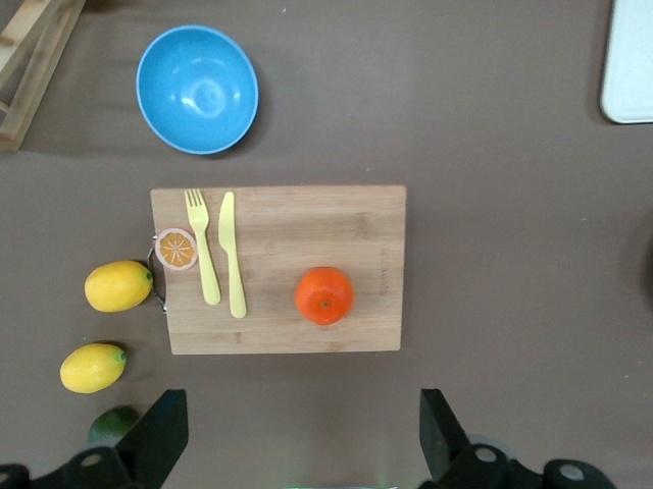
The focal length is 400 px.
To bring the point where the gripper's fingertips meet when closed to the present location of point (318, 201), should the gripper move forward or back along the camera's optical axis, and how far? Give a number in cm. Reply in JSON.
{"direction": "forward", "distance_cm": 35.0}

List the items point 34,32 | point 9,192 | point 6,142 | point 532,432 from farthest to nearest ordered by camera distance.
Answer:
point 532,432 > point 9,192 > point 6,142 > point 34,32

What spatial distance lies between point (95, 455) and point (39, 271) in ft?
1.805

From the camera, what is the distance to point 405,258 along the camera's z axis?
0.548m

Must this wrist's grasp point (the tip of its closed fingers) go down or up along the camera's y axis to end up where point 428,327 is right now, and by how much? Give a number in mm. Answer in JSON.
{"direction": "down", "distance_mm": 53}

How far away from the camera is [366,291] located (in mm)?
550

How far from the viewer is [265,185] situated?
1.695 feet

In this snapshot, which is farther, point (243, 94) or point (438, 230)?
point (438, 230)

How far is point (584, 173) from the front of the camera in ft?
1.717

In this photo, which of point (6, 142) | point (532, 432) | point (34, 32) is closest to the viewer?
point (34, 32)

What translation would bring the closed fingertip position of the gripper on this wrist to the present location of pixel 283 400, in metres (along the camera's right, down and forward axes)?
(-0.061, 0.170, 0.438)

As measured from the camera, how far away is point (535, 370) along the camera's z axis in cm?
59.9

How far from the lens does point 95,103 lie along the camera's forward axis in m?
0.485

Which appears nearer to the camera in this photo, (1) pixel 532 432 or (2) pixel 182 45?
(2) pixel 182 45

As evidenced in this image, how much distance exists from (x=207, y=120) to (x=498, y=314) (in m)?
0.477

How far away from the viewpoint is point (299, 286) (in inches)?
19.98

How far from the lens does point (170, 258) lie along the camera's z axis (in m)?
0.523

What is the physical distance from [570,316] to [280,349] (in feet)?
1.407

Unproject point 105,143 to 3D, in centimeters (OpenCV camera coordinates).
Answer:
(-28.4, -13.4, 49.8)

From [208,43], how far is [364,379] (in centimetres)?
49.3

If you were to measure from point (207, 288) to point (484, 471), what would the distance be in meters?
0.483

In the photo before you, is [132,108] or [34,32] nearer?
[34,32]

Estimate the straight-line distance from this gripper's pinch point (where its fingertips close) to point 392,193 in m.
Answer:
0.386

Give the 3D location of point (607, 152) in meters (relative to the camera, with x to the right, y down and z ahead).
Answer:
(0.367, -0.128, 0.517)

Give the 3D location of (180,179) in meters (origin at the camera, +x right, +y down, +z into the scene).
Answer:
(-0.194, -0.090, 0.512)

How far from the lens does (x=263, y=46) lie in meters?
0.474

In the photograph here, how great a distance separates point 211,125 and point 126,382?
1.314 feet
